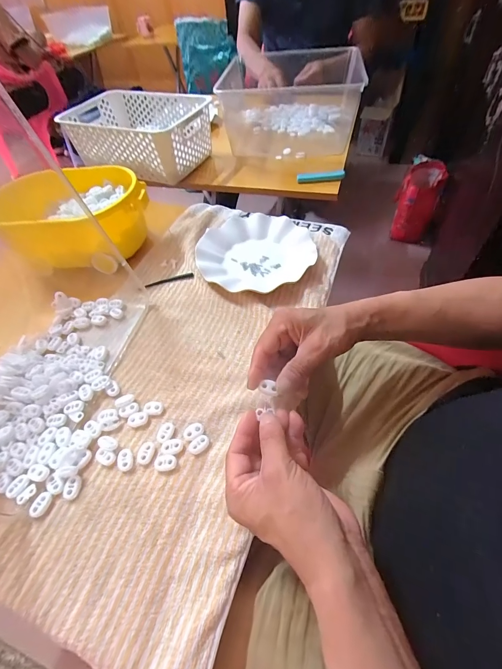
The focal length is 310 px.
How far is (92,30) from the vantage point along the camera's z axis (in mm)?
1820

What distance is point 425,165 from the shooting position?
3.970 feet

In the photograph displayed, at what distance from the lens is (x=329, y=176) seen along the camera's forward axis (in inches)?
24.89

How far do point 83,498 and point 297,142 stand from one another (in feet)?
2.954

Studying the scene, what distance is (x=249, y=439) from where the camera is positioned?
281 mm

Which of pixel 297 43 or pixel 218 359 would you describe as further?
pixel 297 43

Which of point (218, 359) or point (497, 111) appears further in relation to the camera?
point (497, 111)

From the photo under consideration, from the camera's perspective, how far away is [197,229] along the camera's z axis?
0.541 metres

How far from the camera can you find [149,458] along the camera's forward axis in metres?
0.321

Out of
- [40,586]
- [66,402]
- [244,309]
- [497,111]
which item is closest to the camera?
[40,586]

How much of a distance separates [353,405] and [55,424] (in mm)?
362

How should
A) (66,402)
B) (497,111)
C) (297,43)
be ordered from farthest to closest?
(297,43) > (497,111) > (66,402)

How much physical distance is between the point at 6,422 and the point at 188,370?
0.703 feet

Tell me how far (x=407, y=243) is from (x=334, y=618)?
140.4cm

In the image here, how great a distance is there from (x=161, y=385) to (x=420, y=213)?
1235mm

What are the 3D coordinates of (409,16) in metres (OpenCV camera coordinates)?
(0.712, -1.435, 1.394)

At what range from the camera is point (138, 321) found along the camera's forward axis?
0.443m

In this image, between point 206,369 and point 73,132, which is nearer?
point 206,369

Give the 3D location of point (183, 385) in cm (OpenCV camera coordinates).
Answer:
(-8.1, 6.1, 37.5)

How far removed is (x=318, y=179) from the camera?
0.638m

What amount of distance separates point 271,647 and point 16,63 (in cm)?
233.7

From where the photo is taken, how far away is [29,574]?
0.274m

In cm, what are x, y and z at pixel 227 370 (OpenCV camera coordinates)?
(-2.9, 4.5, 38.3)
